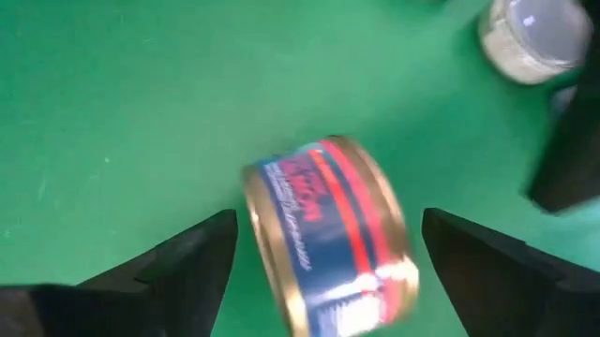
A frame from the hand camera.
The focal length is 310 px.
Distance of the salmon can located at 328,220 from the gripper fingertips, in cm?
Approximately 1.2 centimeters.
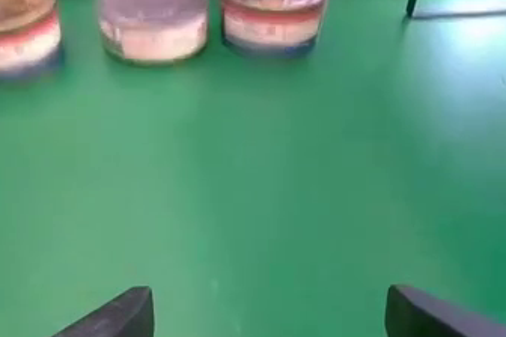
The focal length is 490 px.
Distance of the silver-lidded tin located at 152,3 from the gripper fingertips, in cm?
Approximately 32.2 centimeters.
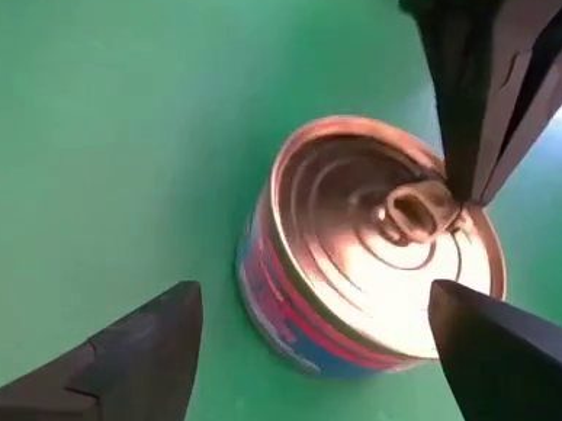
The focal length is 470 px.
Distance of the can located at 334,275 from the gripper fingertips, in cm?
Approximately 2.8 centimeters.
